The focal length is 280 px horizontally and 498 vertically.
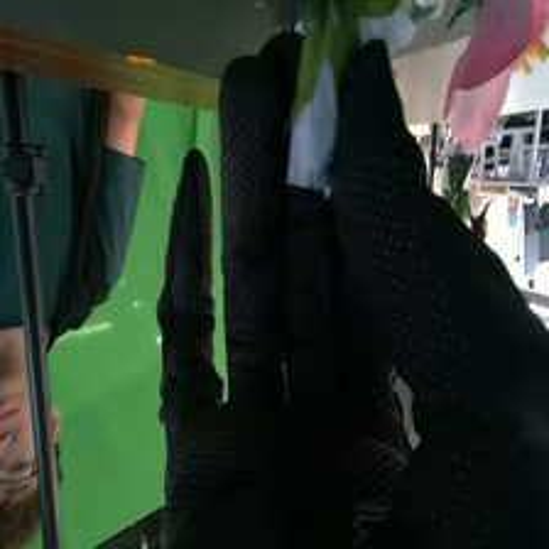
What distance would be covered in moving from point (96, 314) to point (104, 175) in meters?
0.649

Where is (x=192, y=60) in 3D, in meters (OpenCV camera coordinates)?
(-0.073, -0.102, 0.236)

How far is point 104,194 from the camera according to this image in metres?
0.646

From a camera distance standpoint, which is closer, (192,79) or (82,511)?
(192,79)

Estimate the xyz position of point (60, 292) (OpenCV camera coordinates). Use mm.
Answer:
(-516, 27, 652)

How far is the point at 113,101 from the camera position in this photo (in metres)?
0.614

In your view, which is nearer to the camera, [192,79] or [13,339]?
[192,79]

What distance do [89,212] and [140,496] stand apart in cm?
102.2

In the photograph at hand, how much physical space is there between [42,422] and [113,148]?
0.406m

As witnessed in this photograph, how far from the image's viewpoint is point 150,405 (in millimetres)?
1335

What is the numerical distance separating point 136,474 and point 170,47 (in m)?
1.420

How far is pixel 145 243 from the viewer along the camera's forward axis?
1.224 m

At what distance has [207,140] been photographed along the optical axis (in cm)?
132.2

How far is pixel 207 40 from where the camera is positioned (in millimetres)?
209

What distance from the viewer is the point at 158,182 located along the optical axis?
121.4 cm

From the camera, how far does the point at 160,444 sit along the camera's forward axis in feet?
4.567

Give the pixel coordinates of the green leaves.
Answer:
(332,50)
